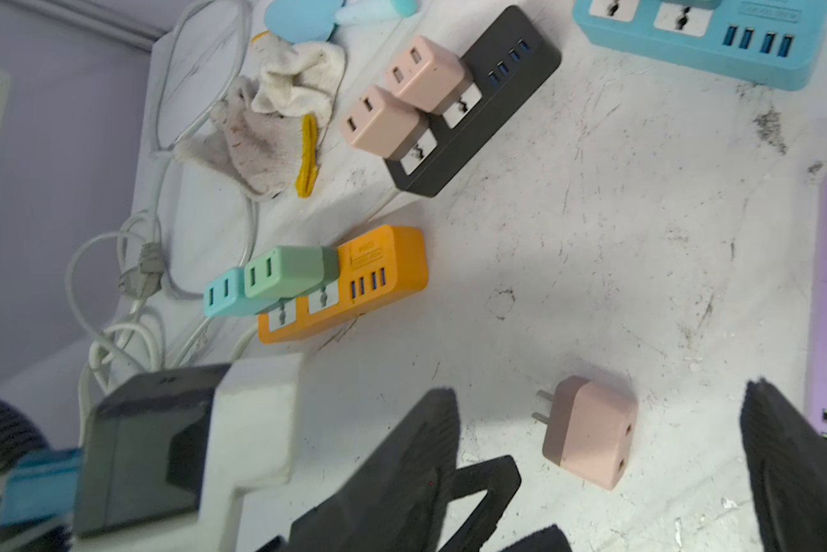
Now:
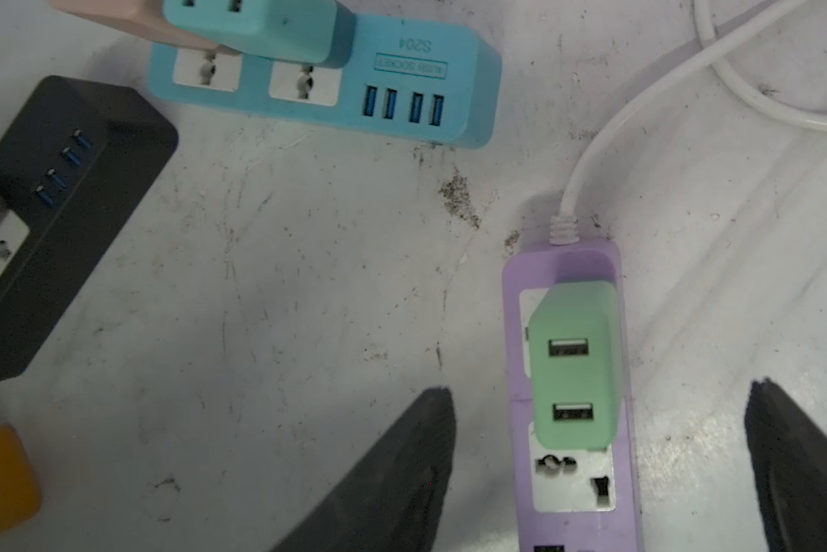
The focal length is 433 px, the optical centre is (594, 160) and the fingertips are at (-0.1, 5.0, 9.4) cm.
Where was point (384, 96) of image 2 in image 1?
[742, 33]
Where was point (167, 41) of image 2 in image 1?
out of view
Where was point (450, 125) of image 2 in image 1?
[796, 57]
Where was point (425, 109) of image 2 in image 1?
[775, 44]
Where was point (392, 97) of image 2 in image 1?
[748, 35]
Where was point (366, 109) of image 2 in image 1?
[726, 41]
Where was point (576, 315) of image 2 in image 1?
out of view
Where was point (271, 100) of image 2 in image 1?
[655, 29]
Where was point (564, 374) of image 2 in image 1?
out of view
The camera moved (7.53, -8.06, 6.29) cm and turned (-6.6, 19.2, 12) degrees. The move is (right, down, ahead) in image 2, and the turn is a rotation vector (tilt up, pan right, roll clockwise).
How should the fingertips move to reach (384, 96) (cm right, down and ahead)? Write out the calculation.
Match in image 1: (742, 33)
Lens distortion: small
Without the rotation = (742, 33) rotated by (6.6, -19.2, -12) degrees = (561, -29)
Disparity in x = 561 − 384 = 177 px
Pixels from centre = 561 − 594 = -33 px
Depth = (focal length × move right − pixels from centre × move ahead) / disparity = (433 × 7.53 − (-33) × 6.29) / 177 = (3260.49 − (-207.57)) / 177 = 3468.06 / 177 = 19.6 cm
Right of the camera ≈ -9.5 cm
Down from the camera ≈ -2.7 cm
Offset = (right, down, depth) − fingertips = (-9.5, -2.7, 19.6) − (-0.1, 5.0, 9.4) = (-9.4, -7.7, 10.2) cm
If I closed now, would that point be between the fingertips? no
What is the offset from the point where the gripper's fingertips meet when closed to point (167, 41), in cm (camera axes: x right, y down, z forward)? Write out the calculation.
Match in image 1: out of view, so can't triangulate
Depth ≈ 18.4 cm
Right of the camera ≈ -18.2 cm
Down from the camera ≈ -4.7 cm
Offset = (right, down, depth) − fingertips = (-18.2, -4.7, 18.4) − (-0.1, 5.0, 9.4) = (-18.1, -9.7, 9.0) cm
If I closed now, would that point be between the fingertips? no
